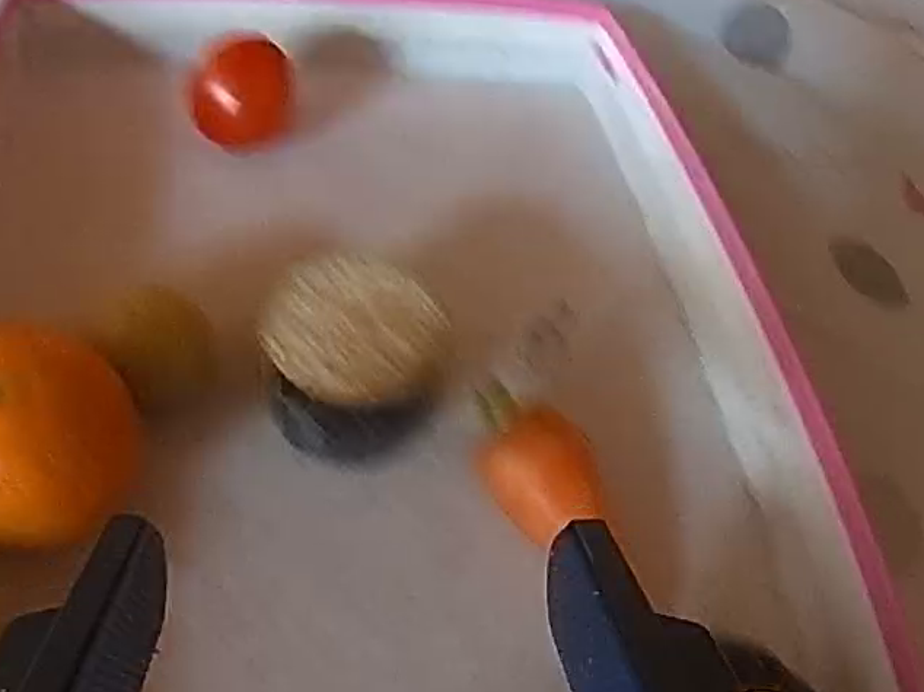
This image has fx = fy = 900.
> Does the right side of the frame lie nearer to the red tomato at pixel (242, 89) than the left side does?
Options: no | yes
no
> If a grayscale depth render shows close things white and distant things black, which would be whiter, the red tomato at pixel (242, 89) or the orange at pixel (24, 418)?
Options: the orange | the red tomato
the orange
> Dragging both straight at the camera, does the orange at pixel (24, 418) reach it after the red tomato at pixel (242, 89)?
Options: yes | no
no
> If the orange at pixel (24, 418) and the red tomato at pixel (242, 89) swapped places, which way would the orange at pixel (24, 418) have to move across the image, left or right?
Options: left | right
right
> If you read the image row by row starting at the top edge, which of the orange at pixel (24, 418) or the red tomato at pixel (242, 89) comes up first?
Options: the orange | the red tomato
the red tomato
